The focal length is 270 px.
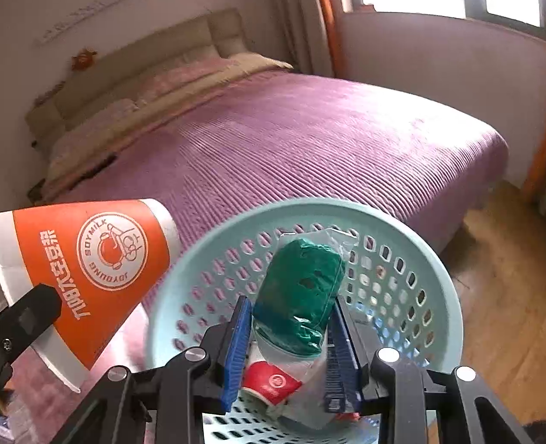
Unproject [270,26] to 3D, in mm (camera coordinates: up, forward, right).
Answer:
(1833, 1976, -59)

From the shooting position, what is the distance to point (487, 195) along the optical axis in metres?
0.808

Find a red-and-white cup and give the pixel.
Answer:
(272, 385)

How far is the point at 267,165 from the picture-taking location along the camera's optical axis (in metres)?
0.693

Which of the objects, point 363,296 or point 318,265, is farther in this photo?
point 363,296

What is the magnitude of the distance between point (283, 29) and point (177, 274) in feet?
8.237

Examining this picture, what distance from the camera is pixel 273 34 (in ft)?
6.675

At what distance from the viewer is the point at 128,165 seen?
1046 mm

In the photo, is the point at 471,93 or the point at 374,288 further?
the point at 471,93

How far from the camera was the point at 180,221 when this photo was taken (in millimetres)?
608

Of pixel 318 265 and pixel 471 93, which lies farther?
pixel 471 93

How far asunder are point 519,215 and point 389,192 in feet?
3.619

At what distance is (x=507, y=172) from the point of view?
1067mm

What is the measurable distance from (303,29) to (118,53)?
1.475 m

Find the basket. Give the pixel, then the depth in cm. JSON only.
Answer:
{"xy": [422, 262], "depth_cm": 19.9}

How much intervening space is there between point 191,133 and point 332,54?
1406 mm

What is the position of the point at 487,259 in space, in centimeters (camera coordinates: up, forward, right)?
(-14.0, 84.1, 90.2)

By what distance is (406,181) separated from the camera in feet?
1.751

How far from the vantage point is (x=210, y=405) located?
6.1cm
